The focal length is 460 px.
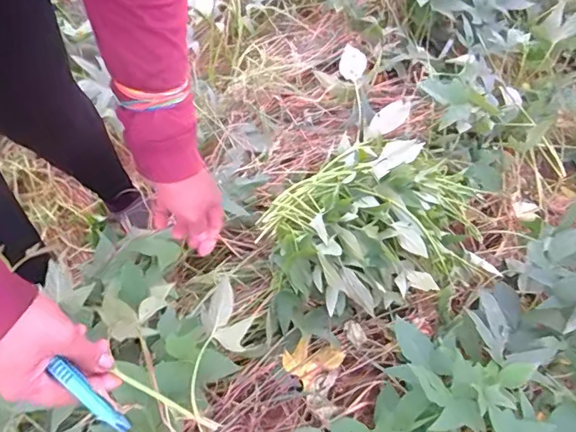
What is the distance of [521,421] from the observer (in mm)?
566

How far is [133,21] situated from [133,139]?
0.351 ft

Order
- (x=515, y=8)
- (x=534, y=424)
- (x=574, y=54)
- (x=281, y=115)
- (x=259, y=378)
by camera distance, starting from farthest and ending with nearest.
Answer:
(x=574, y=54)
(x=515, y=8)
(x=281, y=115)
(x=259, y=378)
(x=534, y=424)

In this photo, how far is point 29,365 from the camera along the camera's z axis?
37.1cm

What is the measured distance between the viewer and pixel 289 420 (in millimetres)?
711

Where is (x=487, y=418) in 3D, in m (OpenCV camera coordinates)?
(0.247, 0.250, 0.567)

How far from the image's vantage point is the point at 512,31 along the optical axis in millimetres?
1154

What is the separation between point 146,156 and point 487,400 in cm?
50.2

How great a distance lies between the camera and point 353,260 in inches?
28.71

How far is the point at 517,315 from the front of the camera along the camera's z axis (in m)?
0.794

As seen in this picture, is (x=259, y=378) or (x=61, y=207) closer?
(x=259, y=378)

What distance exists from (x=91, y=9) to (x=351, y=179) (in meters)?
0.490

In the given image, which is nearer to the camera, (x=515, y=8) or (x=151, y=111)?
(x=151, y=111)

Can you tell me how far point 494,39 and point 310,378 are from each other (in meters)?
0.950

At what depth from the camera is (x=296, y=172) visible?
0.875 metres

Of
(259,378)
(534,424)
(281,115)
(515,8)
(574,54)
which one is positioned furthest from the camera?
(574,54)

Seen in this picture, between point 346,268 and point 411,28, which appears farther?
point 411,28

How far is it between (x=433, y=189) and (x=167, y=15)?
545 millimetres

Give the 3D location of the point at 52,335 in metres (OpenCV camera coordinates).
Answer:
(-0.197, 0.100, 0.385)

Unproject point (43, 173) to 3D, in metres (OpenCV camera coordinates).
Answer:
(-0.558, -0.097, 1.046)

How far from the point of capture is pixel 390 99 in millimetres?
1051

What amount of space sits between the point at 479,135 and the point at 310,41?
0.479 metres

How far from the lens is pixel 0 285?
1.221 feet
